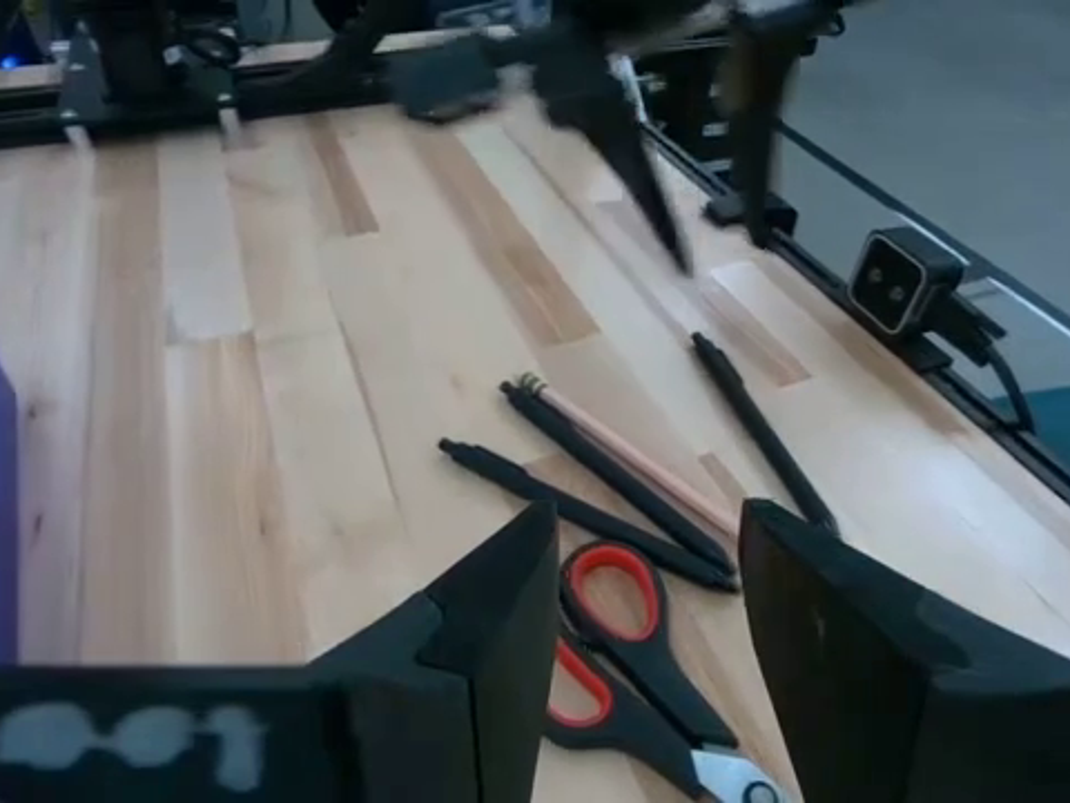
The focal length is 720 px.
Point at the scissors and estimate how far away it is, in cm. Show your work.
Location: (667, 728)
Edges: (560, 746), (683, 674)
Span in pixels = √((683 - 560)² + (746 - 674)²) = 143 px
True span ≈ 4.8 cm
Depth = focal length · true span / span in pixels = 720 · 4.8 / 143 = 24.2 cm
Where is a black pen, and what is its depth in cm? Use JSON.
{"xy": [469, 456], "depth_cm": 32.1}
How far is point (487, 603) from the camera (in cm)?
7.2
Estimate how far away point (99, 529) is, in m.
0.290
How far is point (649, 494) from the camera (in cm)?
30.9
